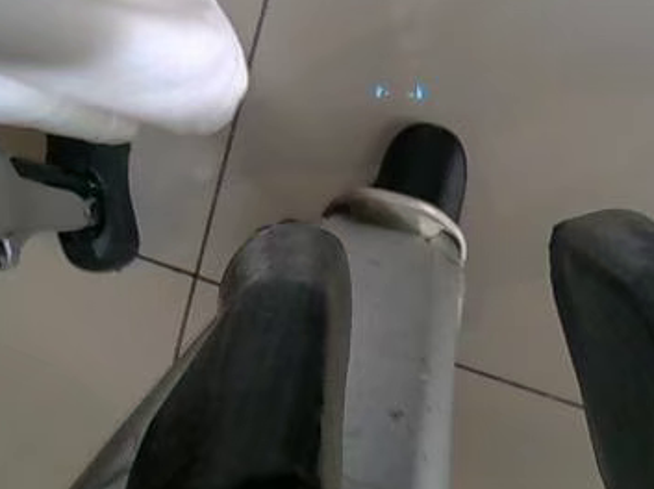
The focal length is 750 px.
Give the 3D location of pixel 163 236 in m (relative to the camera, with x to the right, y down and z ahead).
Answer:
(-0.148, -0.008, 0.689)

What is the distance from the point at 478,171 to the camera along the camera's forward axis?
60.2 cm

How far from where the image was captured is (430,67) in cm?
58.8

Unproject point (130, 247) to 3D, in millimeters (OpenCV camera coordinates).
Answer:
(-159, 1, 616)

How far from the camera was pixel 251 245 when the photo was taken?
0.098 metres

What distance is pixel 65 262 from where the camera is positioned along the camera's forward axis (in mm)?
717

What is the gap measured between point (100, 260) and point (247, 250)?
0.556 meters

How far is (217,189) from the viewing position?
0.667 meters

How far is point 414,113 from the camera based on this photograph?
1.977 feet

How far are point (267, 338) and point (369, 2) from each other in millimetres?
552

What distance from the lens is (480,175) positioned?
60.3 centimetres

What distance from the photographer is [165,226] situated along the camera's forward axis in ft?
2.251

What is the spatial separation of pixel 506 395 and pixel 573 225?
542 mm

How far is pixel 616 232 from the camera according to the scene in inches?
3.49

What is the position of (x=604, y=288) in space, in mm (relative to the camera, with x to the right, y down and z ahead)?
(31, 5, 83)
